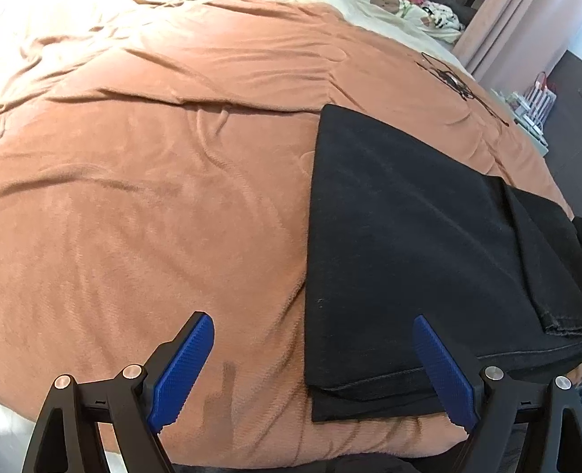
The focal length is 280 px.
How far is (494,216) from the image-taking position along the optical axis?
0.836 feet

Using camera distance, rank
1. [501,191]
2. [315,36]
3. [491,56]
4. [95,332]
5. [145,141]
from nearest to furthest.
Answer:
[95,332], [145,141], [501,191], [315,36], [491,56]

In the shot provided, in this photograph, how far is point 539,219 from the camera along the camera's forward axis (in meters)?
0.275

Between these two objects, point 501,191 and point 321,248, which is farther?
point 501,191

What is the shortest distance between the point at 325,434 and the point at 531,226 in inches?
13.56

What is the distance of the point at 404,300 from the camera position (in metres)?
0.165

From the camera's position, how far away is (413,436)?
134 mm

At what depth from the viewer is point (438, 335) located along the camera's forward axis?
8.6 centimetres

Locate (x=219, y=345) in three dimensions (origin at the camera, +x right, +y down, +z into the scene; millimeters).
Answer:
(-41, 61, 143)

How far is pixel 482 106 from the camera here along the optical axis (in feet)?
1.867

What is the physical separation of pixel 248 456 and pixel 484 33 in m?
1.796

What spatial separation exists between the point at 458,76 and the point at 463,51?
2.637 feet

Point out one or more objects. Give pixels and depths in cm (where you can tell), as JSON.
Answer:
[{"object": "black pants", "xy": [401, 240], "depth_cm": 19.4}, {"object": "stitched hem", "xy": [568, 325]}, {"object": "orange blanket", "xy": [129, 195], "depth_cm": 18.1}]

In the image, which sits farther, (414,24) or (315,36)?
(414,24)

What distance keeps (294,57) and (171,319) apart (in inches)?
16.46

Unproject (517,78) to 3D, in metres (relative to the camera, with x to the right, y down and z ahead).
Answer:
(1.350, -0.967, 1.030)

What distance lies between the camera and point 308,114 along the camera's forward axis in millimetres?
291

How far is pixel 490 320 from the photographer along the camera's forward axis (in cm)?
17.2
